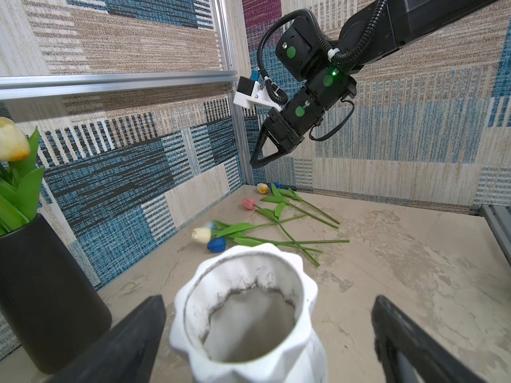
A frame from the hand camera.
Prompt: Suppose the white faceted vase near <242, 333> and the black vase near <55, 311> switched positions. On which side of the black vase near <55, 311> would the white faceted vase near <242, 333> then be, right or left?
Response: left

Prompt: Scanning the image column by column from right to left, which do you reach first, the black vase near <55, 311> or the white faceted vase near <242, 333>?
Response: the white faceted vase

